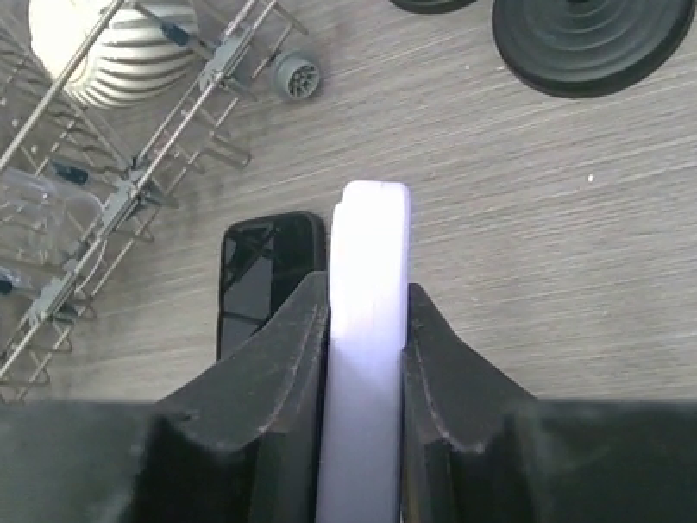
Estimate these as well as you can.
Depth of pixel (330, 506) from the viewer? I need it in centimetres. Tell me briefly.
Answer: Relative to the camera, pixel (330, 506) sits at a depth of 9.9 centimetres.
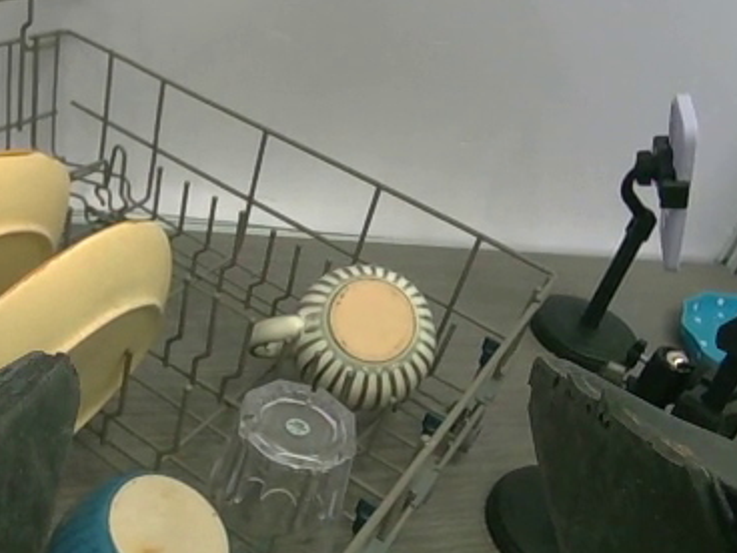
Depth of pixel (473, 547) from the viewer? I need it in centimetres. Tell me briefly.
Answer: Relative to the camera, pixel (473, 547) sits at a depth of 55.2 centimetres.
